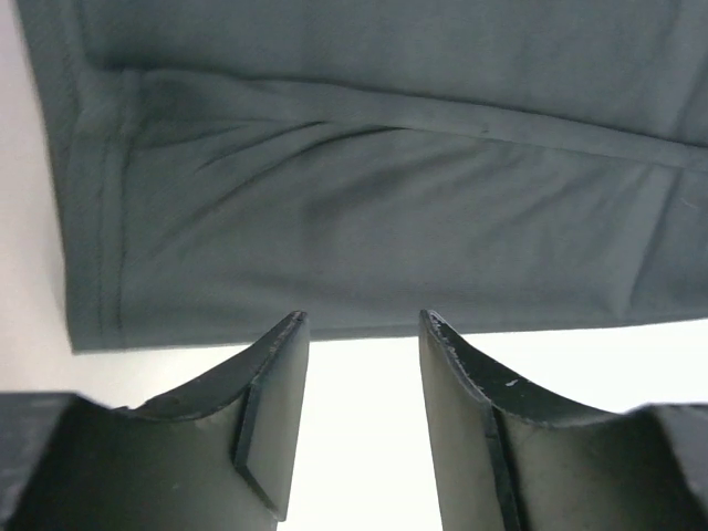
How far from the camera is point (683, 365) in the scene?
0.30 metres

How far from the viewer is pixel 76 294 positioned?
6.49 inches

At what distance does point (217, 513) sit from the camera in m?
0.07

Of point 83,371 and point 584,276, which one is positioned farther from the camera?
point 584,276

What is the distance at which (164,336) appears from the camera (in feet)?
0.61

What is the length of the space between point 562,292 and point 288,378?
17.7cm

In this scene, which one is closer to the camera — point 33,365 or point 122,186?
point 122,186

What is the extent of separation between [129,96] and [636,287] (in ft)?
0.87

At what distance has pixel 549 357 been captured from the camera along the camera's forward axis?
0.844 feet

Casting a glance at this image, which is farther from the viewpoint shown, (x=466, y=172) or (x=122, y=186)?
(x=466, y=172)

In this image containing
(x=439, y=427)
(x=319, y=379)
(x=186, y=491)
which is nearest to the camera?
(x=186, y=491)

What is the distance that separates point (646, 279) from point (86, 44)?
286mm

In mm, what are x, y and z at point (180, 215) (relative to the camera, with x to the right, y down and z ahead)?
(-68, -19, 164)

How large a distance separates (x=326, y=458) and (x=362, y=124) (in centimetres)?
18.3

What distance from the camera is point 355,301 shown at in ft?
0.66

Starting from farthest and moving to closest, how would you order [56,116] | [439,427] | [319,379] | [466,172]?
[319,379], [466,172], [56,116], [439,427]

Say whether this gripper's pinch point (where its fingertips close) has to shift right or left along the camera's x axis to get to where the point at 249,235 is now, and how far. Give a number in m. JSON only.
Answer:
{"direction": "left", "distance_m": 0.046}

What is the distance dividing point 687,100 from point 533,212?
0.09 m

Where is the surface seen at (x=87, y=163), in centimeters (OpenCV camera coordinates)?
(-9.3, -3.5, 14.7)

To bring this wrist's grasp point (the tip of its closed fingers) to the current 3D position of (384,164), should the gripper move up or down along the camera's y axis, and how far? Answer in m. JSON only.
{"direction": "up", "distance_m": 0.061}

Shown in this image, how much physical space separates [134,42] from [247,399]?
12.6cm

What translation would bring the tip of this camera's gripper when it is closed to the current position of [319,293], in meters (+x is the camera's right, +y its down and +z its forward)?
(-0.019, -0.007, 0.046)

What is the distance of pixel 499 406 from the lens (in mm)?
71

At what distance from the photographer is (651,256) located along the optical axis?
23.9cm

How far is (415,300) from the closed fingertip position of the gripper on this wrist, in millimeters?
66

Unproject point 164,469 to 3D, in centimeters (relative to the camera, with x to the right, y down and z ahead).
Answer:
(-2.4, 2.5, 5.3)

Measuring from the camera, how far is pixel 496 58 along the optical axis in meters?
0.17
